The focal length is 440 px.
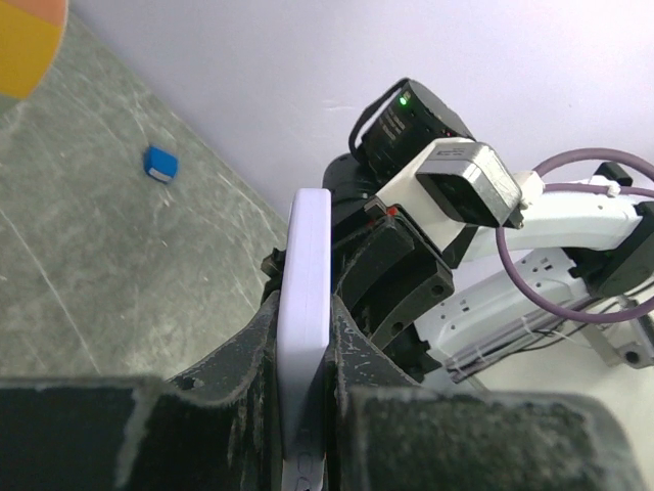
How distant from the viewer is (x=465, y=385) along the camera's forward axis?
0.940m

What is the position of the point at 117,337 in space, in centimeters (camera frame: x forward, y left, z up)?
(42.7, 20.5, -8.9)

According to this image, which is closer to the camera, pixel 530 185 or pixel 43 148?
pixel 530 185

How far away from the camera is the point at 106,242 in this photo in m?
0.487

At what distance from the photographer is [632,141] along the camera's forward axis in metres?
0.709

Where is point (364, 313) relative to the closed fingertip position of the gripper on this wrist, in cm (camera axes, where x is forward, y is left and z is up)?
(12.3, -2.9, -2.4)

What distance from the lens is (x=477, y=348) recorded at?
86.0 centimetres

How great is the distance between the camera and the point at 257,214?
2.452 ft

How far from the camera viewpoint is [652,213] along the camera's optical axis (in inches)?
15.97

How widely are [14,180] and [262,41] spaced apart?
438 mm

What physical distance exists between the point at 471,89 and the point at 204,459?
754 mm

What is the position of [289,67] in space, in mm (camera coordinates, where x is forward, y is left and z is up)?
(733, 62, 296)

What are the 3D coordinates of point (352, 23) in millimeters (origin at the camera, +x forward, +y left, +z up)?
(685, -39, 345)

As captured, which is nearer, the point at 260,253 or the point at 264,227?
the point at 260,253

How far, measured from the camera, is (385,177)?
311mm

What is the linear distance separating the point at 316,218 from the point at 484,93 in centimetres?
66.7

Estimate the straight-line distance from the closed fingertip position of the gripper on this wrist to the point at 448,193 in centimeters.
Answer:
12.5

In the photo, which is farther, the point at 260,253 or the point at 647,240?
the point at 260,253

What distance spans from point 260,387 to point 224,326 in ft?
1.586

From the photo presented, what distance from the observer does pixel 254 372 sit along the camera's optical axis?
8.0 centimetres

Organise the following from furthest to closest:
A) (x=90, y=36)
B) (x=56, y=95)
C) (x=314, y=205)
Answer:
1. (x=90, y=36)
2. (x=56, y=95)
3. (x=314, y=205)

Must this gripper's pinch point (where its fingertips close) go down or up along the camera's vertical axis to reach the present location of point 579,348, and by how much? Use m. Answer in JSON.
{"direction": "down", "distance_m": 0.231}

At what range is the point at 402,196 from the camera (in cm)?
25.9

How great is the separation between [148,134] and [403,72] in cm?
40.8

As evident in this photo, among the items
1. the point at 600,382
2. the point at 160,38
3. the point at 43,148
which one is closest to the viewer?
the point at 43,148

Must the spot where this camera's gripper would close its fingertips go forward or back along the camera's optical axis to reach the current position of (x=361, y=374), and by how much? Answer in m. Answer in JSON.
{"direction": "back", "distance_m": 0.069}

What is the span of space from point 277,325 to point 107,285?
1.334 feet
